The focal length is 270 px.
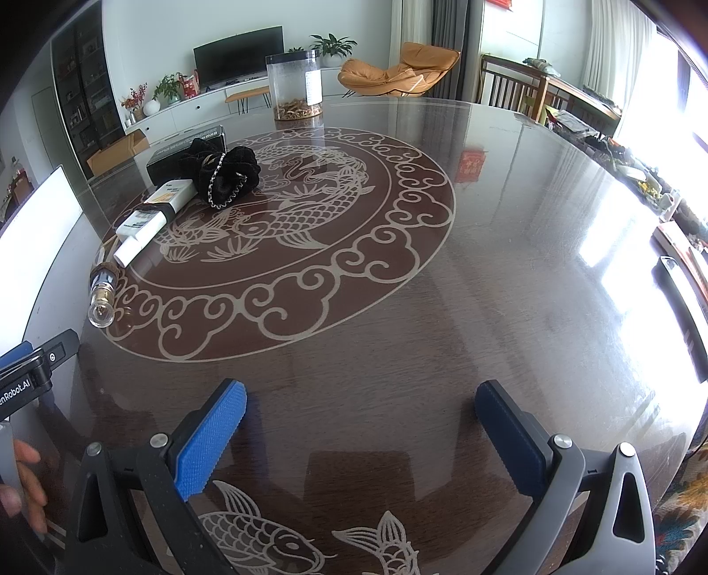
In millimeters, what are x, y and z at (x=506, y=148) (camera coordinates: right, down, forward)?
(211, -221, 300)

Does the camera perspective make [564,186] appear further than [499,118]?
No

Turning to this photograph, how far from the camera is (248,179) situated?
19.6 cm

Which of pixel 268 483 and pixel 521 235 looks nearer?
pixel 268 483

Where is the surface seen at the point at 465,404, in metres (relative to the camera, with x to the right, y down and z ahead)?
(0.048, 0.045, 0.111)

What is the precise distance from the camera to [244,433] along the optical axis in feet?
0.34

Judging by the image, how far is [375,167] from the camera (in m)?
0.23

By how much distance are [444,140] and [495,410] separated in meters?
0.33

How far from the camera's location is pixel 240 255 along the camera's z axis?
0.17 meters

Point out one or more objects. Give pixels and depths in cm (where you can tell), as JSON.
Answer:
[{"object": "clear jar", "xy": [294, 83]}, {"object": "round glass table", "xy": [509, 265]}, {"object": "black box", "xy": [183, 144], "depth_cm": 24.0}, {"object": "clear cap", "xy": [101, 304]}, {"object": "chain", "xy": [226, 176]}, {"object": "white bottle", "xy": [153, 214], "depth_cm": 17.7}]

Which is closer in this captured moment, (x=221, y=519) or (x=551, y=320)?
(x=221, y=519)

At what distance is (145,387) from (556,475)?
7.14 inches

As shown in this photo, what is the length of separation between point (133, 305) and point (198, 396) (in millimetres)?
95

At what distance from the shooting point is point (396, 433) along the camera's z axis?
0.10 metres

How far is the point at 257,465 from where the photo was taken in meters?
0.10

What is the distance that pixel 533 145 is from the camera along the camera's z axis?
0.33 metres

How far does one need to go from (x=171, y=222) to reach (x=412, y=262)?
21.0 centimetres

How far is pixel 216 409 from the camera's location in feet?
0.28
